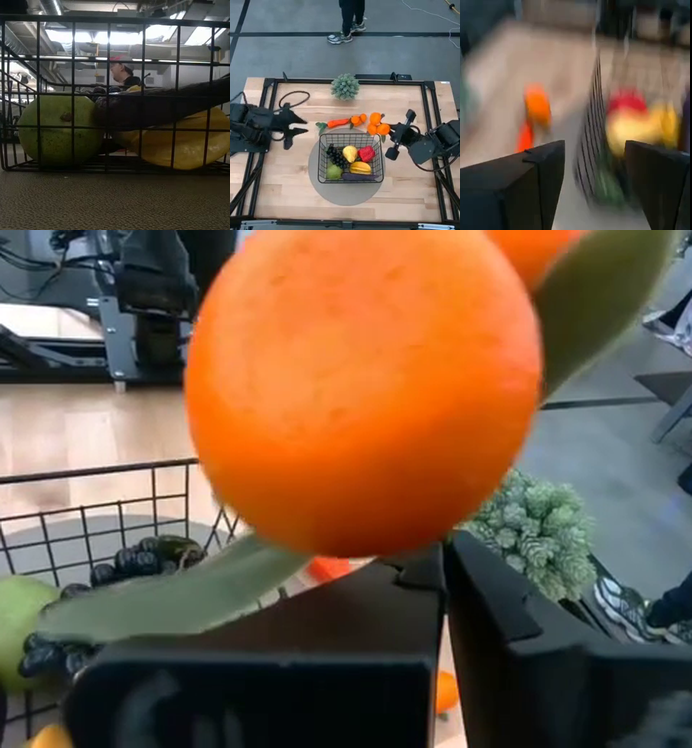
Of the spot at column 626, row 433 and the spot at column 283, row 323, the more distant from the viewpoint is the spot at column 626, row 433.
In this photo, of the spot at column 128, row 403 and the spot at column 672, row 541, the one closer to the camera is the spot at column 128, row 403.
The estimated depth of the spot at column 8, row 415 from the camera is 55 centimeters.
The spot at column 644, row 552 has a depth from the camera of 219 centimeters.
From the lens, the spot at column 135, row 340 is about 62 centimeters away.
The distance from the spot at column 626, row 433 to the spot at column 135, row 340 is 340 centimeters.
